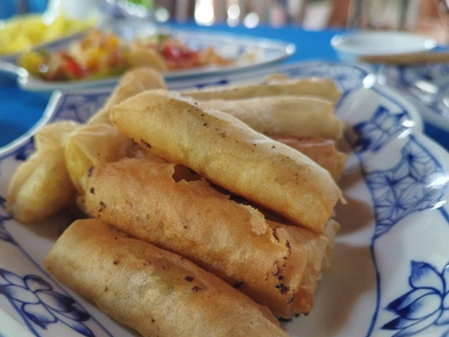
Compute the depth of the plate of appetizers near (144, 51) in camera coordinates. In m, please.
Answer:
0.579 metres
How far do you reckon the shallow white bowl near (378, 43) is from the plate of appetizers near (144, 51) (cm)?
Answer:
22.8 centimetres
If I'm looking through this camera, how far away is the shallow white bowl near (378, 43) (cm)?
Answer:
65.1 centimetres
